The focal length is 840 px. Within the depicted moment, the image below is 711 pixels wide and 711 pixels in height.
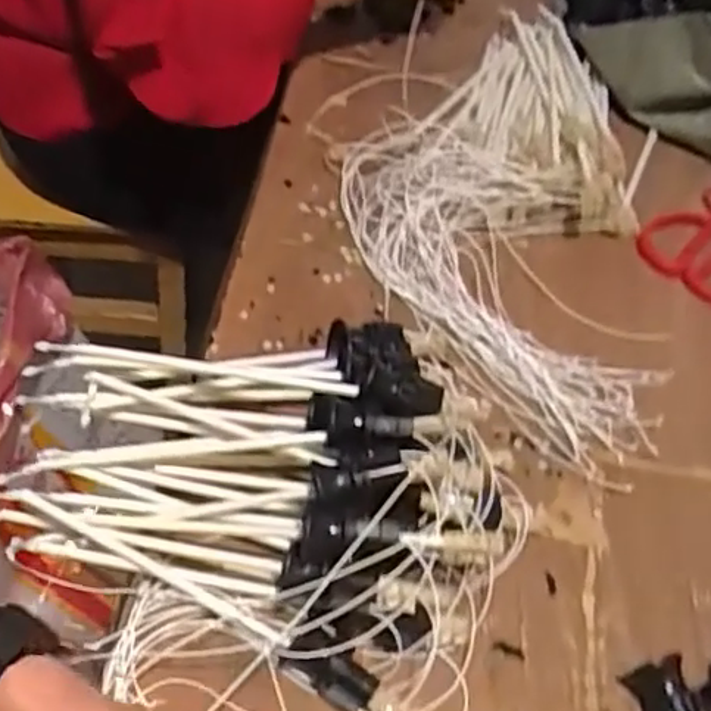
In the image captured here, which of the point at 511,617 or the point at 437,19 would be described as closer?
the point at 511,617

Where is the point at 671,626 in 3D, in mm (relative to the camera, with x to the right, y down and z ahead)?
(168, 148, 464)

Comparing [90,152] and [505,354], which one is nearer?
[505,354]

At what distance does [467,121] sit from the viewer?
71.8 centimetres

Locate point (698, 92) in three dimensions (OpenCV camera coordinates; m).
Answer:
(0.273, -0.210, 0.736)

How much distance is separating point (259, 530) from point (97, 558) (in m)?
0.084

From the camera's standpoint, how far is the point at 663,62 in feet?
2.414

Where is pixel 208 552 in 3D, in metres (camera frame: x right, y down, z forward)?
(-0.077, 0.102, 0.418)

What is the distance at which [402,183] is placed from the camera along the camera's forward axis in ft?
2.130

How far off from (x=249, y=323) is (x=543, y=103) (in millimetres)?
343

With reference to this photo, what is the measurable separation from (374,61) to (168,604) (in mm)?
569

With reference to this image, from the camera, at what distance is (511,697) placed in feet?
1.384

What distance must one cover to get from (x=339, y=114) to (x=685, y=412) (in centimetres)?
37.6

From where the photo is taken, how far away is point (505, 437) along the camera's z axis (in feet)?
1.737

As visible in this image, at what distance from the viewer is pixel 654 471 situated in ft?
1.750

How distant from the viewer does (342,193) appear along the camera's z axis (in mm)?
642

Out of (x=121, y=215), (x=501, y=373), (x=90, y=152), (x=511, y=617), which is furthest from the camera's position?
(x=121, y=215)

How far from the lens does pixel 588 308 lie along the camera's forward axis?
2.075 ft

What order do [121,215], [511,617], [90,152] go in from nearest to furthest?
[511,617] → [90,152] → [121,215]

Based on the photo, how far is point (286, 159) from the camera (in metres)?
0.677

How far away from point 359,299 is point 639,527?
0.231 meters

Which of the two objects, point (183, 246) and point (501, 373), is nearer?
point (501, 373)

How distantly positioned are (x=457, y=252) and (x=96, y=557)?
33.7cm
